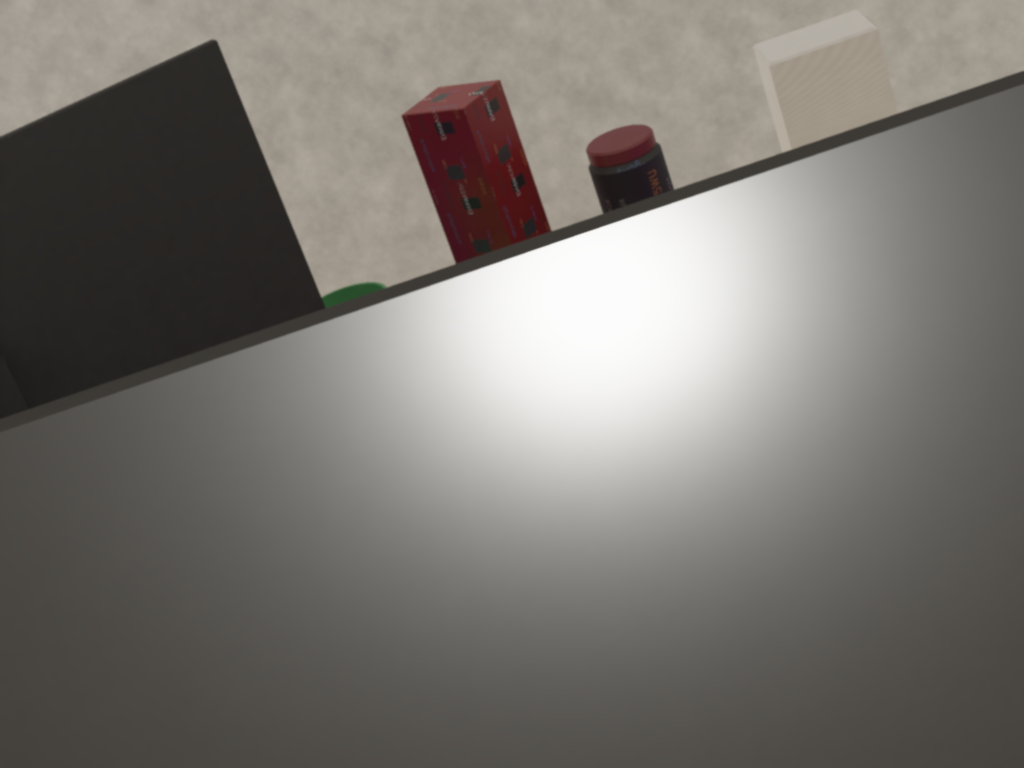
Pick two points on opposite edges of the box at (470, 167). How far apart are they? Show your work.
Actual span: about 9.8 cm
Edge pixels: (426, 182), (523, 149)
Apparent span = sqrt((523 - 426)^2 + (182 - 149)^2) = 102 px
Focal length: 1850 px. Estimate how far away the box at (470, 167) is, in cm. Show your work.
Depth = focal length * actual span / apparent span = 1850 * 9.8 / 102 = 177.7 cm
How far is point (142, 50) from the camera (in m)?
4.032
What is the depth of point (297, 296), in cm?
141.1
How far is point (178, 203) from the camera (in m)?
1.348
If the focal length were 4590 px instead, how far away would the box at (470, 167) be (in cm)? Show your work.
Depth = focal length * actual span / apparent span = 4590 * 9.8 / 102 = 441.0 cm
